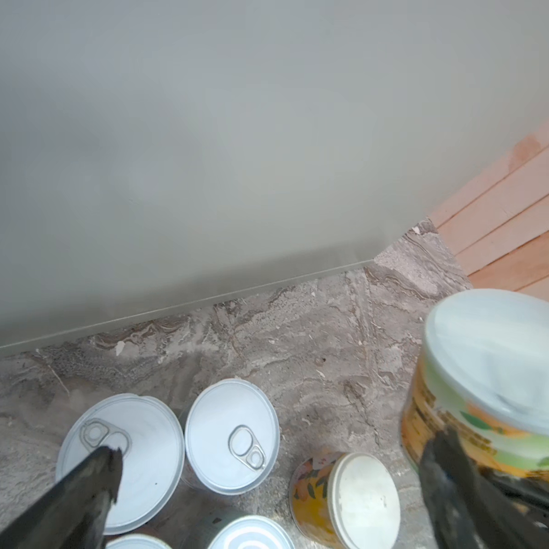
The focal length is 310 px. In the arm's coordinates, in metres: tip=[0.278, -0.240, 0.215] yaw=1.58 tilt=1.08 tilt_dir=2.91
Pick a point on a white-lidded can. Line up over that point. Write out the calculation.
White-lidded can: pixel (133, 424)
Where the gripper would land: (177, 479)
Offset right in the image ≈ -0.034 m
Offset up in the image ≈ 0.029 m
Image right, in the arm's axes = (cos(yaw), sin(yaw)) = (cos(1.58), sin(1.58)) = (-0.009, 1.000)
Image up, in the arm's axes = (-sin(yaw), cos(yaw)) = (-1.000, -0.009)
Move = offset right × image right + offset up × image up = -0.034 × (-0.009, 1.000) + 0.029 × (-1.000, -0.009) = (-0.029, -0.034) m
Target = tip + move = (0.278, -0.240) + (-0.029, -0.034) = (0.249, -0.274) m
Distance to move = √((-0.029)² + (-0.034)²) = 0.045 m
Lined up already (within 0.02 m)? 0.045 ≥ 0.02, so no
